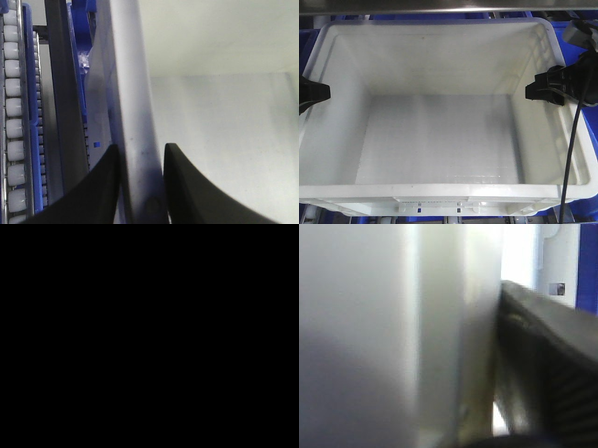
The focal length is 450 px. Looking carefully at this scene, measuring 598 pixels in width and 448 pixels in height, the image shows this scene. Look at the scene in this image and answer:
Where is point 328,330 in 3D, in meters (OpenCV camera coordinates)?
(-0.019, -0.001, 0.073)

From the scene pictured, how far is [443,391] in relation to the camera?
3.65 inches

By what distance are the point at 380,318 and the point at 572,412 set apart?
0.04 m

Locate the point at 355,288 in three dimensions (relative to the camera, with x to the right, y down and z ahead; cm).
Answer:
(-1.5, -0.8, 7.2)

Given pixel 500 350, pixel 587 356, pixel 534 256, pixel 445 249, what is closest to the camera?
pixel 587 356

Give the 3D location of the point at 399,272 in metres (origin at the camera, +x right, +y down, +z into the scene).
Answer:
(-0.008, -0.010, 0.072)

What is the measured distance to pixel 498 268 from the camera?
0.12m

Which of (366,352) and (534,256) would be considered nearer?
(366,352)

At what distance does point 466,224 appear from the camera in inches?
3.88

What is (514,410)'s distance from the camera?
116 mm

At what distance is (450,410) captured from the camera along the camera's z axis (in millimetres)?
96

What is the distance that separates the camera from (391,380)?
0.07 metres

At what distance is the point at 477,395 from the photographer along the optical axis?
11.6 cm

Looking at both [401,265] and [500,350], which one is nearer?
[401,265]

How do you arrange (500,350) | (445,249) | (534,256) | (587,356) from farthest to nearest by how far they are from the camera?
(534,256) → (500,350) → (445,249) → (587,356)

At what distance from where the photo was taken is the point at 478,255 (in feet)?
0.34

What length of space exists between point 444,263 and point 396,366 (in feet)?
0.10

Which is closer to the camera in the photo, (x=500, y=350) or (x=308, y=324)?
(x=308, y=324)

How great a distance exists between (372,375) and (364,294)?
13 millimetres

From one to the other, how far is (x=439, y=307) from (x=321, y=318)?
2.8 cm

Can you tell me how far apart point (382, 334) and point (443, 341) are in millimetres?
24

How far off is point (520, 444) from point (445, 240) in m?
0.05

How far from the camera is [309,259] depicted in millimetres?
73
